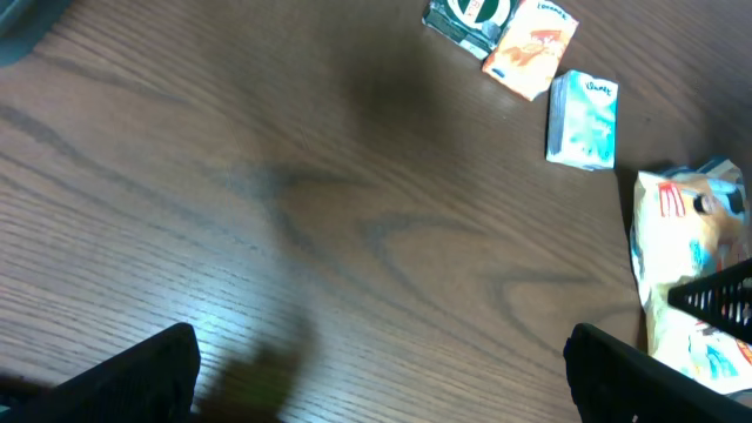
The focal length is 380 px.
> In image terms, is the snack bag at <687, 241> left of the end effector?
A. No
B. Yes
A
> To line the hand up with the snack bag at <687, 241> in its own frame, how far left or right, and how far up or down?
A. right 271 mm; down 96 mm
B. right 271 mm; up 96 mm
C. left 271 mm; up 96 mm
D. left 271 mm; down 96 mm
A
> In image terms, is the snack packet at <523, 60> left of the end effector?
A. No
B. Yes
A
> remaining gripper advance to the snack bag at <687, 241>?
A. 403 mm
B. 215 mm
B
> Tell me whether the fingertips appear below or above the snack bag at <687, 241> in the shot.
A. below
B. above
A
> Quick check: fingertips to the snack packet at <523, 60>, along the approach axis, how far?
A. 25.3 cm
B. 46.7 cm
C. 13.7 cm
A
